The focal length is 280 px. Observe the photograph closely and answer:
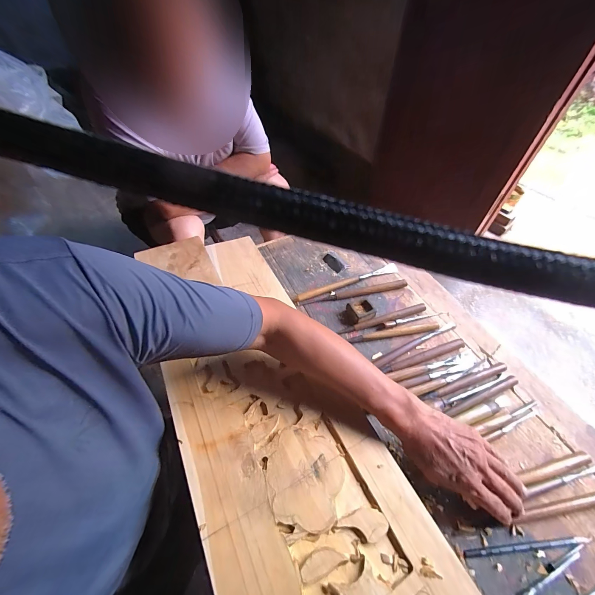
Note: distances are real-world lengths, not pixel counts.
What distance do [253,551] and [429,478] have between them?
244 mm

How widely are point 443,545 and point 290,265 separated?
1.851 ft

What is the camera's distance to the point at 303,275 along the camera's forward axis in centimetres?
68.2

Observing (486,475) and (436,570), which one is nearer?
(436,570)

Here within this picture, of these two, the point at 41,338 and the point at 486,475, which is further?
the point at 486,475

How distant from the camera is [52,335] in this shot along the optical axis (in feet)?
0.651

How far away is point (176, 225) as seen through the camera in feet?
2.519

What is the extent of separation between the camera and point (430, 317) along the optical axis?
59.2 cm

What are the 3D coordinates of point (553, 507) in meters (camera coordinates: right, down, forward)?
(0.358, 0.295, 0.388)

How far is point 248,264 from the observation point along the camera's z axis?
623 millimetres

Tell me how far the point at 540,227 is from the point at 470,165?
0.653 metres

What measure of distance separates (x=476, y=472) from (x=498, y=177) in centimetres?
196.5

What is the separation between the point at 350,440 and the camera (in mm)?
395

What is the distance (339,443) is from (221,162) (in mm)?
828

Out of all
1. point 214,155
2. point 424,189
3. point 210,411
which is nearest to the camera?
point 210,411

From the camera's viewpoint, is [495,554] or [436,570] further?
[495,554]

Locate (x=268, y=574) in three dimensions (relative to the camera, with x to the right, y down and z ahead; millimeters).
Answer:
(-33, 313, 313)

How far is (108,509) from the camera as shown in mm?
298

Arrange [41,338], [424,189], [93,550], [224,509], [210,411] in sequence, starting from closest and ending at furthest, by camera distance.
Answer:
[41,338], [93,550], [224,509], [210,411], [424,189]

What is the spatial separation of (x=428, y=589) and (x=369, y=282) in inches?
19.83

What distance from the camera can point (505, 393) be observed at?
1.603 feet

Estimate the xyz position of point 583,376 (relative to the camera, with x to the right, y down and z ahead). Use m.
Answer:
(1.029, 0.283, 0.999)

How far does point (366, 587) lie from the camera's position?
0.304 m
